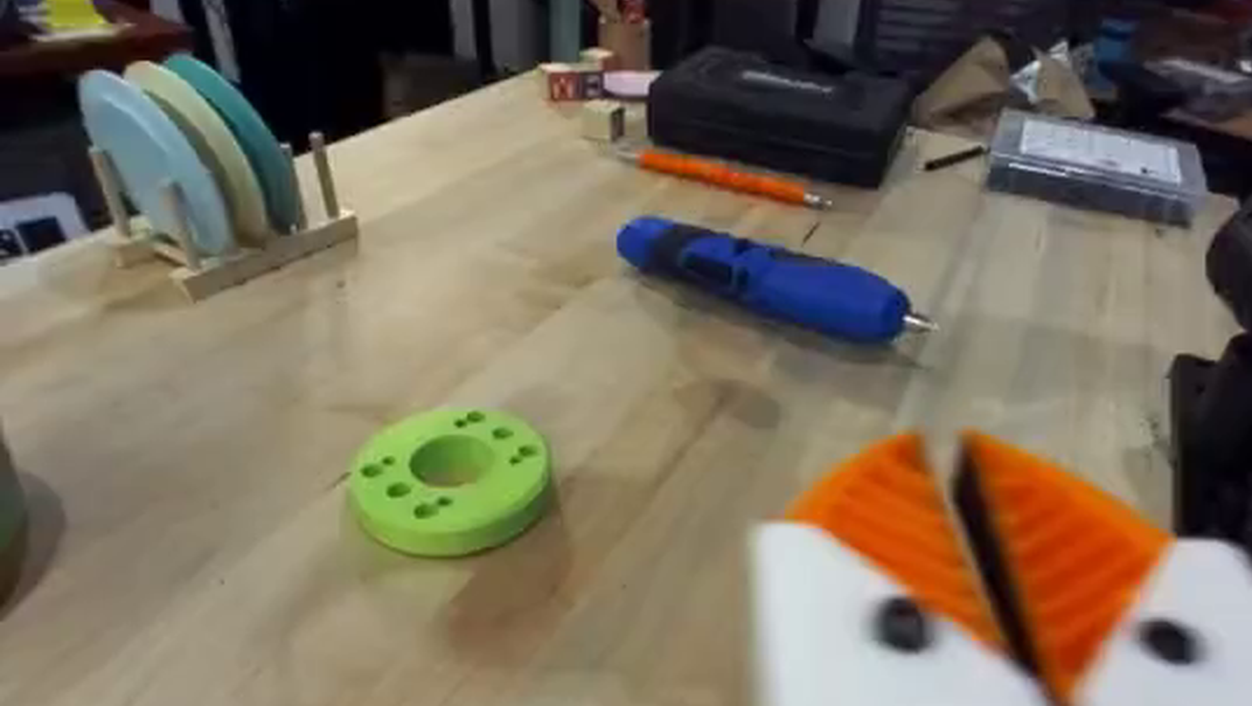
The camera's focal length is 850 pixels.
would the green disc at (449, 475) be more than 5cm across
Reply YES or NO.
YES.
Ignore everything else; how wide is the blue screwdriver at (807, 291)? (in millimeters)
A grasp on the blue screwdriver at (807, 291) requires a jaw opening of about 42mm.
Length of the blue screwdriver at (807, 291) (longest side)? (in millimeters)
The true length of the blue screwdriver at (807, 291), not its pixel size, is 221mm.
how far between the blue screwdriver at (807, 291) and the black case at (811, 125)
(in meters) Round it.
A string stretched from the blue screwdriver at (807, 291) to the black case at (811, 125) would measure 0.29m.
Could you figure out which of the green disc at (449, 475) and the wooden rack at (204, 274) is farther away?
Seen from the camera, of the green disc at (449, 475) and the wooden rack at (204, 274) the further one is the wooden rack.
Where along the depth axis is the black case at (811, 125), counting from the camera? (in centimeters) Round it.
The black case at (811, 125) sits 76cm from the camera.
